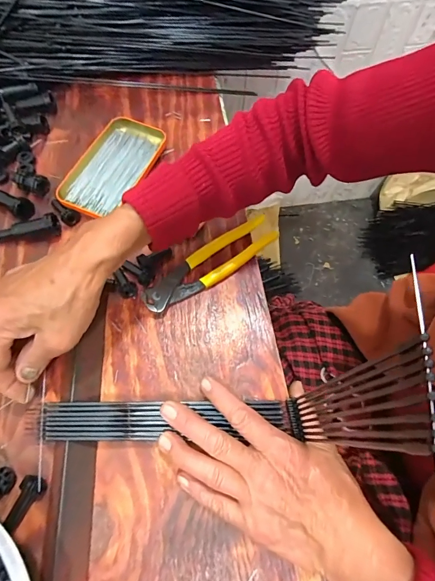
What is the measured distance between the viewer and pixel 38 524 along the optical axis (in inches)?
11.34

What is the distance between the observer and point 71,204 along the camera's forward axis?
0.38 meters

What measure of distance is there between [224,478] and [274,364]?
11.1 cm

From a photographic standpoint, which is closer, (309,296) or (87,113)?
(87,113)

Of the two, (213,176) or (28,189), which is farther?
(28,189)

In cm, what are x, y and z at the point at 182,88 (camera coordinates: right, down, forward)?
(-4.9, -28.7, 48.5)

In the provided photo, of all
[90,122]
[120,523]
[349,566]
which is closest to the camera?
[349,566]

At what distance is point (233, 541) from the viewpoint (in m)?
0.28

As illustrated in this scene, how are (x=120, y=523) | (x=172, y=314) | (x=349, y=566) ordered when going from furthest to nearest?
(x=172, y=314)
(x=120, y=523)
(x=349, y=566)

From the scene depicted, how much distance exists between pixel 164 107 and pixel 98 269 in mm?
320

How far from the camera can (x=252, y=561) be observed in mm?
281

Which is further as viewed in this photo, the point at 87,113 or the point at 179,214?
the point at 87,113

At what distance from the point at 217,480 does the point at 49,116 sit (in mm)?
483

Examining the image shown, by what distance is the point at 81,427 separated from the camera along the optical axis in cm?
29.4

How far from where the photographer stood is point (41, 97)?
45.3 cm

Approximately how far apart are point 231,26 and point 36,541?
62.4 cm

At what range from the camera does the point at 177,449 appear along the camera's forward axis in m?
0.28

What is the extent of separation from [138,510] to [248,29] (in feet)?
1.93

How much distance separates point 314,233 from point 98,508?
117.7 cm

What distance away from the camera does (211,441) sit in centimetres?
28.3

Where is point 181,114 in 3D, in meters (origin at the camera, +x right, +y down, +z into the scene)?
(-0.049, -0.243, 0.471)

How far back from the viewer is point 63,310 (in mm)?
257

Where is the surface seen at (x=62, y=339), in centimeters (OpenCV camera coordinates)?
(-11.4, 3.6, 26.2)
